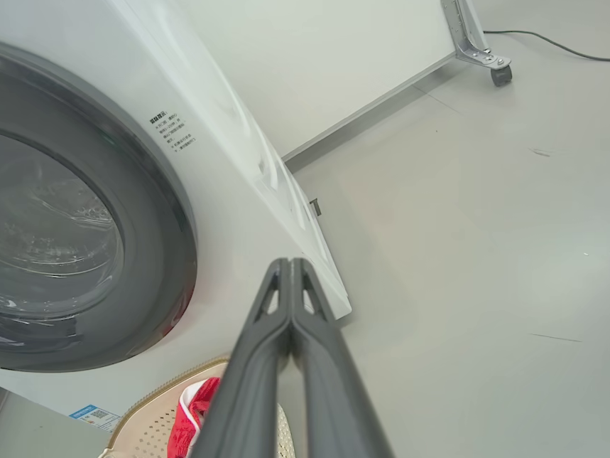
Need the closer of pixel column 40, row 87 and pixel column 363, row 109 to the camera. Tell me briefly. Pixel column 40, row 87, I think.
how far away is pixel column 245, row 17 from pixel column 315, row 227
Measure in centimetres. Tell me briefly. Estimated: 56 cm.
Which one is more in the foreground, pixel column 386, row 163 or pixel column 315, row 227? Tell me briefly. Should be pixel column 315, row 227.
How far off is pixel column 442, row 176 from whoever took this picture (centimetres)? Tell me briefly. Approximately 81 cm.
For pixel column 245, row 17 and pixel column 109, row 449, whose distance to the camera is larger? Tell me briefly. pixel column 245, row 17
